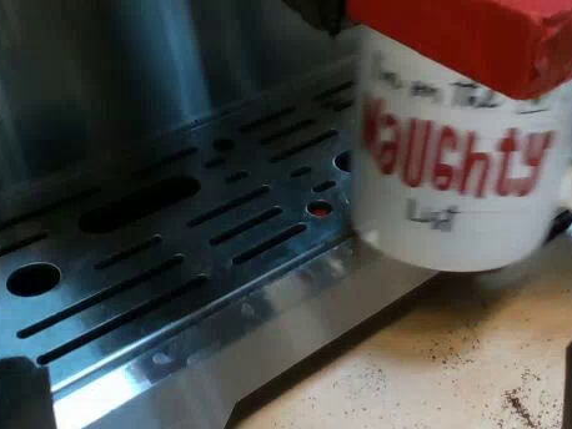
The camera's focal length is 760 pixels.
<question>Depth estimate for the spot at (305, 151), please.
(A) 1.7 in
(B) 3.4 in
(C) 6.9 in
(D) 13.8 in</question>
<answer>D</answer>
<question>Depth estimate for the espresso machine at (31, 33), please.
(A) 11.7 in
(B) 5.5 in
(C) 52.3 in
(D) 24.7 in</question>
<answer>A</answer>
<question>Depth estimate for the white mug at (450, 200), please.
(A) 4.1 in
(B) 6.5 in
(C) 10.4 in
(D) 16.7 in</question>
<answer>C</answer>
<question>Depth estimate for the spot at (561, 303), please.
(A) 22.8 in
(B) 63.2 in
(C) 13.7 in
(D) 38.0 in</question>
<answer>C</answer>
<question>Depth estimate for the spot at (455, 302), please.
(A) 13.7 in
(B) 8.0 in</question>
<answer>A</answer>
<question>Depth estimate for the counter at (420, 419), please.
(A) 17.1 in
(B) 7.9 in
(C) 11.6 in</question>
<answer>C</answer>
